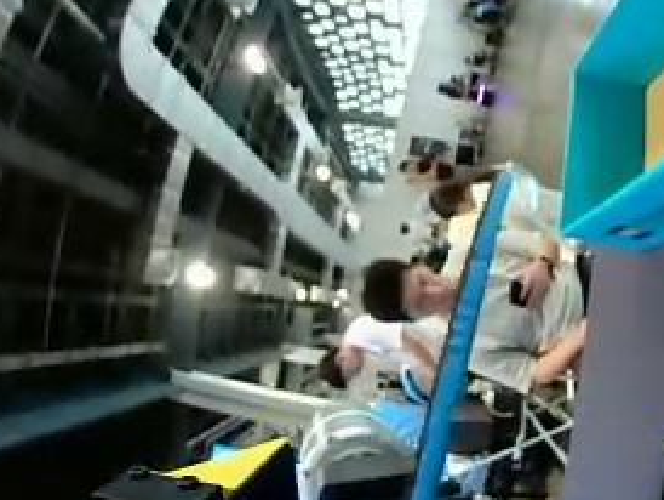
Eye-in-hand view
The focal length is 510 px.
the box located at (x=609, y=117) depth value: 2.4 ft
the surface at (x=102, y=15) range from camera: 15.5 ft
distance camera to the surface at (x=422, y=18): 22.7 ft
farther target (the surface at (x=229, y=178), the surface at (x=90, y=8)): the surface at (x=229, y=178)
